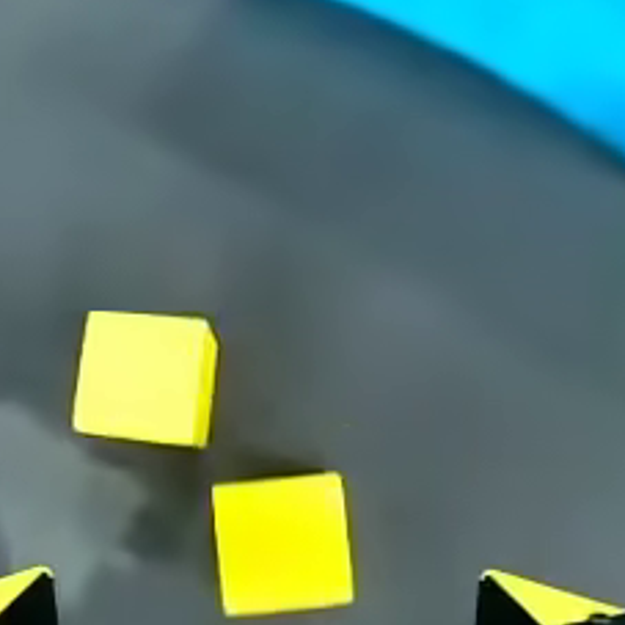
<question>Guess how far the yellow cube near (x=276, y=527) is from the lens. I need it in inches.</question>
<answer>5 inches</answer>
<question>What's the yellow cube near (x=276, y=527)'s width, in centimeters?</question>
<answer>3 centimeters</answer>
